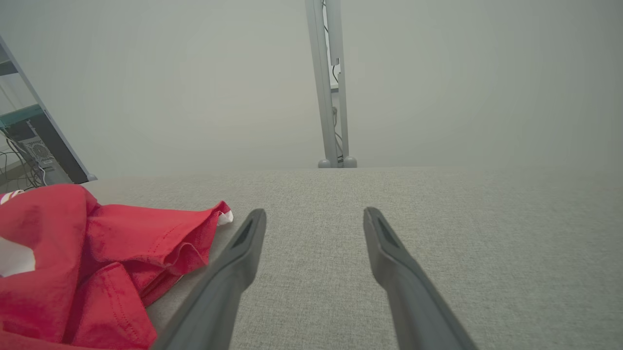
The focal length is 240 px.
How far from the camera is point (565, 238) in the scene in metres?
0.210

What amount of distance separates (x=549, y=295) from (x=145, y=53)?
35.28 inches

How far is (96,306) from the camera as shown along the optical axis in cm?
16.5

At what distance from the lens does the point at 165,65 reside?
2.093ft

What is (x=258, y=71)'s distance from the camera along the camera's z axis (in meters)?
0.607

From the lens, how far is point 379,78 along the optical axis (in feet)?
1.878

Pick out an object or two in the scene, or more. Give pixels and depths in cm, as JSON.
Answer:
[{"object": "garment", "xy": [98, 253], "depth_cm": 19.0}]

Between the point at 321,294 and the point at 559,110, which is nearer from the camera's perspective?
the point at 321,294

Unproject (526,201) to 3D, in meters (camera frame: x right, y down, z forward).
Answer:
(0.242, 0.008, 0.263)

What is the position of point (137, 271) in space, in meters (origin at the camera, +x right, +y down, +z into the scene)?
(-0.140, 0.062, 0.191)

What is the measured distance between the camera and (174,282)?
0.705 ft

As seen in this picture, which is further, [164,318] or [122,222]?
[122,222]

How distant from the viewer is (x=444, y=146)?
0.625 metres

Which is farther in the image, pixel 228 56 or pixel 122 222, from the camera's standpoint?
pixel 228 56

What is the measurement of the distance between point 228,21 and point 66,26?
487mm

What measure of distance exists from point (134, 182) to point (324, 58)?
0.498 metres

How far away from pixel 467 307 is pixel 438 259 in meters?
0.045

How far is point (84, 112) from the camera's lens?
30.04 inches
